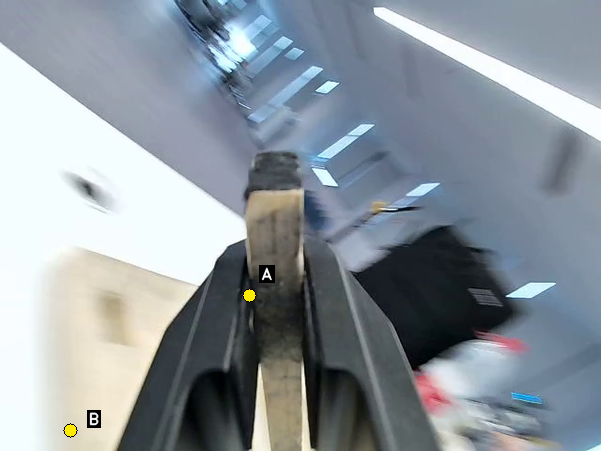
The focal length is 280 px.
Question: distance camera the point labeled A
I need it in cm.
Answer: Somewhere near 6.8cm.

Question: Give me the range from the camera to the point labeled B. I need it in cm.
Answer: Estimated at 14.6cm.

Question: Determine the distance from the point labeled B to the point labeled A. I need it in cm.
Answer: I get 15.9cm.

